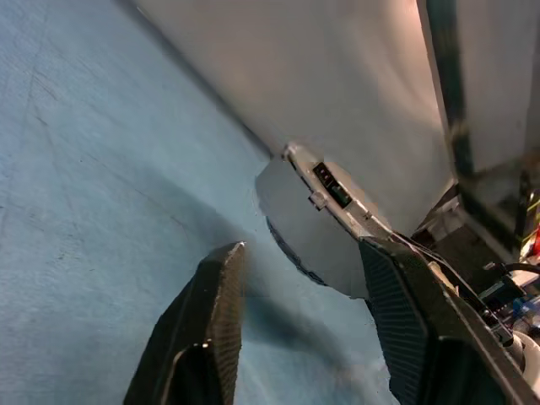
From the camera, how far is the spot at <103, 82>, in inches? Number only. 8.4
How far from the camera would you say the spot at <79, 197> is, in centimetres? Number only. 12.6
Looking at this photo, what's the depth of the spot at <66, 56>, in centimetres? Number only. 19.1
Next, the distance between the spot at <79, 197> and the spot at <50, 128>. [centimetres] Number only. 3.7
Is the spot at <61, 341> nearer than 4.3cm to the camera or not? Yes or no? No
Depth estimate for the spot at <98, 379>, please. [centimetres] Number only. 8.5
